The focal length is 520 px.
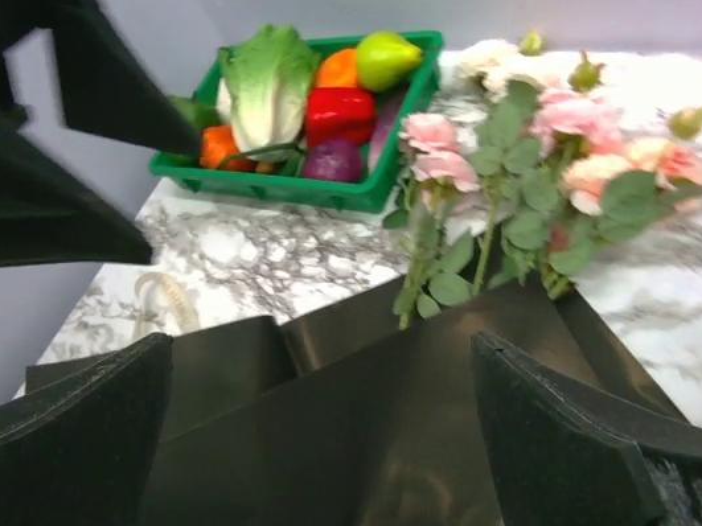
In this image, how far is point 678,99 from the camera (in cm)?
53.1

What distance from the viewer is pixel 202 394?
1.430 feet

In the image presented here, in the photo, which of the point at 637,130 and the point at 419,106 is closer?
the point at 637,130

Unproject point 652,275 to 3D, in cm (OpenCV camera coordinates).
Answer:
(26.0, 1.1, 44.9)

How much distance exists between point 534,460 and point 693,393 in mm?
374

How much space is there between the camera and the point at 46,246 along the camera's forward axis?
0.21 meters

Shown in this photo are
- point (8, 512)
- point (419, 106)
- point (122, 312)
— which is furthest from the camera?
point (122, 312)

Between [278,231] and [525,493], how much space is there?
56.8 cm

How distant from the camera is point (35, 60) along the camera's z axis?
2.166 feet

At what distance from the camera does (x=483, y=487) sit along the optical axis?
1.353 ft

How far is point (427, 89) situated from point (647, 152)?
26.5cm

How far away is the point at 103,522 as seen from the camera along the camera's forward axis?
0.339ft

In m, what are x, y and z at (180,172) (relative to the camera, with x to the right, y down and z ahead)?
(-0.231, -0.122, 0.699)

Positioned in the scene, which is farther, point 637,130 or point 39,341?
point 39,341

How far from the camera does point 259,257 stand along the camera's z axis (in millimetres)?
642

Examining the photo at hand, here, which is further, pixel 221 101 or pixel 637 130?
pixel 221 101

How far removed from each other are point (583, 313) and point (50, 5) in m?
0.43

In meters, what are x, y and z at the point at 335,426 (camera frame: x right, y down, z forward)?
(-0.013, 0.131, 0.414)

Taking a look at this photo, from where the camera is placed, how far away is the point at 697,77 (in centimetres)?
53.6

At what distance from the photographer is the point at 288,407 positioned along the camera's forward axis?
0.40m

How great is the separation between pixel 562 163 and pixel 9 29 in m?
0.42

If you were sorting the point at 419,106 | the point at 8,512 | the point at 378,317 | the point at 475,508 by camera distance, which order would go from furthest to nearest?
the point at 419,106 > the point at 378,317 > the point at 475,508 > the point at 8,512

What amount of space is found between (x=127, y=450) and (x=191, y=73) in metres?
0.85
